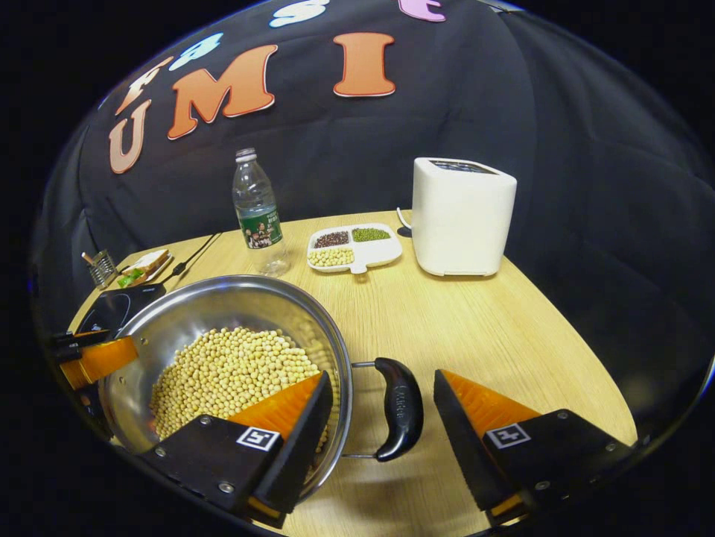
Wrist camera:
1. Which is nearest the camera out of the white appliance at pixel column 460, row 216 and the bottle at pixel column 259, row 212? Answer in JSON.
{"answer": "white appliance"}
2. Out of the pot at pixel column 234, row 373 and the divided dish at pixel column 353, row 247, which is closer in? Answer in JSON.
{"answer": "pot"}
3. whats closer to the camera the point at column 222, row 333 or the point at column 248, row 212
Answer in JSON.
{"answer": "point at column 222, row 333"}
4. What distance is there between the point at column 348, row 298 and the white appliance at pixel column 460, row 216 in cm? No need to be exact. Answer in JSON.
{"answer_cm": 18}
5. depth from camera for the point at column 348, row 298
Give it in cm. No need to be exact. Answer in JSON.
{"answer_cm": 31}
